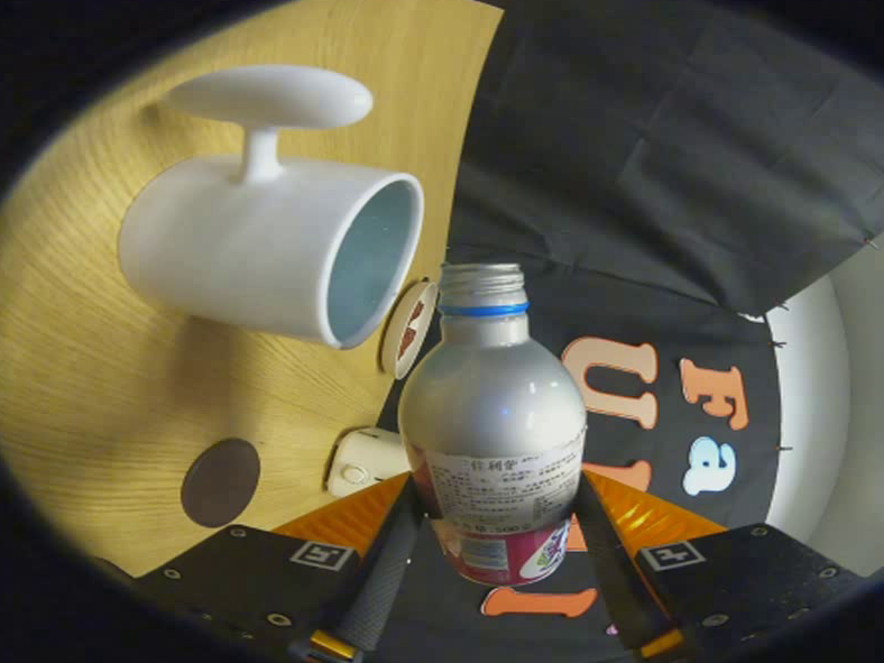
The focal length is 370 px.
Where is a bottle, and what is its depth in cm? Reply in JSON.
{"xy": [490, 413], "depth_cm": 10.1}
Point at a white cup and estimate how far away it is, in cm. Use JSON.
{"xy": [267, 255], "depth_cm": 7.5}
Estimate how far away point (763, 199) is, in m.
0.631
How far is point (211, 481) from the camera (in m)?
0.176
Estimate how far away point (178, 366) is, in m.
0.135
